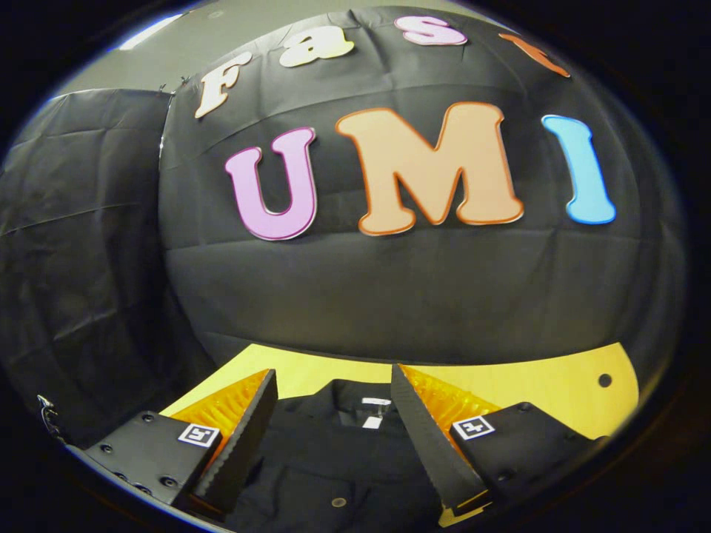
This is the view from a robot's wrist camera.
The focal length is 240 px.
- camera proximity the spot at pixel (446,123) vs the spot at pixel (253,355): The spot at pixel (446,123).
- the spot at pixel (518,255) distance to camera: 439 millimeters.
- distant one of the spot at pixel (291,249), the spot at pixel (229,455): The spot at pixel (291,249).
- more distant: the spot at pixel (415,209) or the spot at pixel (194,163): The spot at pixel (194,163).
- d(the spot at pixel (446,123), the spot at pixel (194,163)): 704 millimeters.
